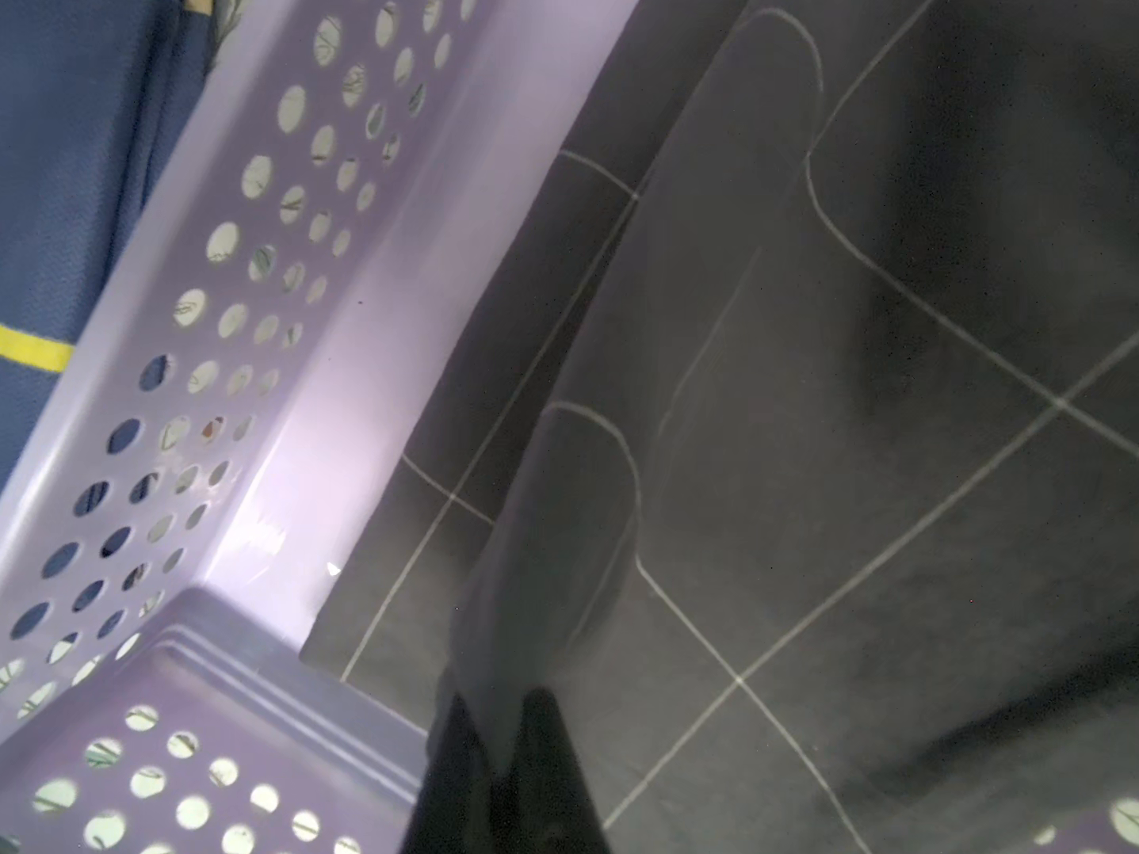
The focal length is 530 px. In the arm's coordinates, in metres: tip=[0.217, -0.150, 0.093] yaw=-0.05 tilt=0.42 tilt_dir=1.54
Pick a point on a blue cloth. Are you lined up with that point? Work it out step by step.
Blue cloth: pixel (37, 68)
Spot straight below the gripper: (494, 560)
Gap right in the image ≈ -0.142 m
Gap up in the image ≈ 0.147 m
Image right, in the arm's axes = (cos(yaw), sin(yaw)) = (cos(-0.05), sin(-0.05)) = (0.999, -0.050)
Image up, in the arm's axes = (-sin(yaw), cos(yaw)) = (0.050, 0.999)
Move = gap right × image right + gap up × image up = -0.142 × (0.999, -0.050) + 0.147 × (0.050, 0.999) = (-0.135, 0.154) m
Goal = tip + move = (0.217, -0.150) + (-0.135, 0.154) = (0.082, 0.004) m
Distance to move = √((-0.135)² + 0.154²) = 0.205 m
Lined up (within 0.02 m)? 0.205 ≥ 0.02, so no
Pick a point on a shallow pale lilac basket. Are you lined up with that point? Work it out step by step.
Shallow pale lilac basket: pixel (116, 741)
Spot straight below the gripper: (494, 560)
Gap right in the image ≈ -0.111 m
Gap up in the image ≈ -0.043 m
Image right, in the arm's axes = (cos(yaw), sin(yaw)) = (cos(-0.05), sin(-0.05)) = (0.999, -0.050)
Image up, in the arm's axes = (-sin(yaw), cos(yaw)) = (0.050, 0.999)
Move = gap right × image right + gap up × image up = -0.111 × (0.999, -0.050) + (-0.043) × (0.050, 0.999) = (-0.113, -0.037) m
Goal = tip + move = (0.217, -0.150) + (-0.113, -0.037) = (0.104, -0.187) m
Distance to move = √((-0.113)² + (-0.037)²) = 0.119 m
Lined up (within 0.02 m)? 0.119 ≥ 0.02, so no
